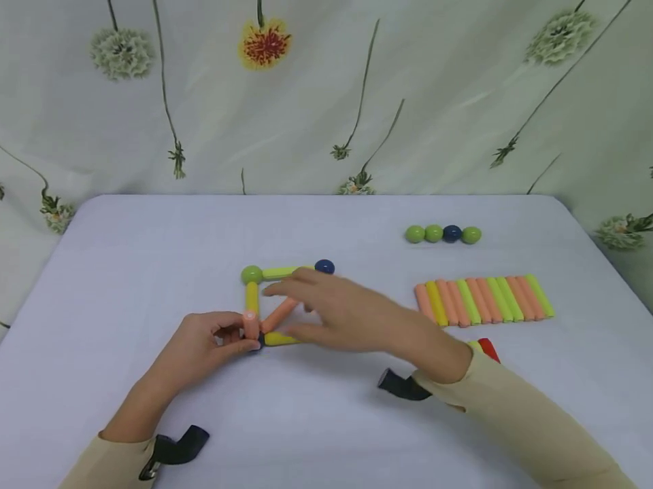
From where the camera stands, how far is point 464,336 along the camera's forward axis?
1.646 ft

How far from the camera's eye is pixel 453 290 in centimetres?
54.8

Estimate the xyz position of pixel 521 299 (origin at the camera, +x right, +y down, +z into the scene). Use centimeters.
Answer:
(31.9, 10.1, 54.4)

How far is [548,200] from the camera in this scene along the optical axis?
73.1 cm

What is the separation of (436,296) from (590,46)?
453 mm

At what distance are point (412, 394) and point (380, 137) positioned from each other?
1.467 feet

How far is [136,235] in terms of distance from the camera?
1.937 ft

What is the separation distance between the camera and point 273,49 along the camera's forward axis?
1.436 feet

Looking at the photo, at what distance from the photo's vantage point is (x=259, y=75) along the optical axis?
1.525 feet

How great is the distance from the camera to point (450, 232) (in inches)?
24.37

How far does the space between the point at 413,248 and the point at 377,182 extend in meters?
0.177

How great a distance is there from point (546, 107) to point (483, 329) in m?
0.417

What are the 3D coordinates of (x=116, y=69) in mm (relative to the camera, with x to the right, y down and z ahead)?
(-286, -264, 441)

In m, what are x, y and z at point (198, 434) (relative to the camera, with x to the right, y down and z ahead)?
(-0.150, 0.247, 0.381)

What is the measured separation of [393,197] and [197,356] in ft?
1.600

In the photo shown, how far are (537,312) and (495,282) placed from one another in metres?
0.077

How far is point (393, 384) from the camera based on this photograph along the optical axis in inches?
14.11

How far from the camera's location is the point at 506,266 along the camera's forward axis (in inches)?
24.08

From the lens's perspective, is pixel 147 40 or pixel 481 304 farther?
pixel 481 304
